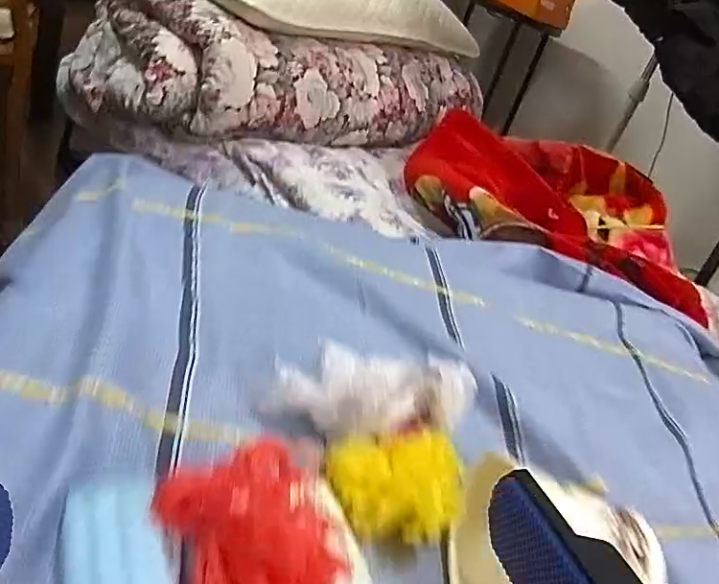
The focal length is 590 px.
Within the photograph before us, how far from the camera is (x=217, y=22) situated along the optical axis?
80.0 centimetres

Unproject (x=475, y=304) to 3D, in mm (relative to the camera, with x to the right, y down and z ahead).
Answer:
(75, 8, 380)

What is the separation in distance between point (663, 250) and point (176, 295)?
88.8 centimetres

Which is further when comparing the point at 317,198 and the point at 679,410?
the point at 317,198

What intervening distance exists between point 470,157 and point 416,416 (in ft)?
2.856

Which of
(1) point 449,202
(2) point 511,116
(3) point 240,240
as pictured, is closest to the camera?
(3) point 240,240

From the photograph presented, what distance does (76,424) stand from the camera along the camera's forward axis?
0.672 feet

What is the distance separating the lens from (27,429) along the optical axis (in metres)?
0.195

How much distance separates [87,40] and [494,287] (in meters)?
0.970

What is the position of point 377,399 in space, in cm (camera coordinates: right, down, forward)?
(0.7, 4.1, 22.5)

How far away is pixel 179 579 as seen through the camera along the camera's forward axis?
0.146 m

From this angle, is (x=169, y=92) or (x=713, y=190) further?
(x=713, y=190)

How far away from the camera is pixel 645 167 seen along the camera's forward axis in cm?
135.5

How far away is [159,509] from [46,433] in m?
0.076

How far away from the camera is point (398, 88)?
3.556 feet

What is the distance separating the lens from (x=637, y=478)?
0.298 m

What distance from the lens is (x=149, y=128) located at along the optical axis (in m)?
0.865
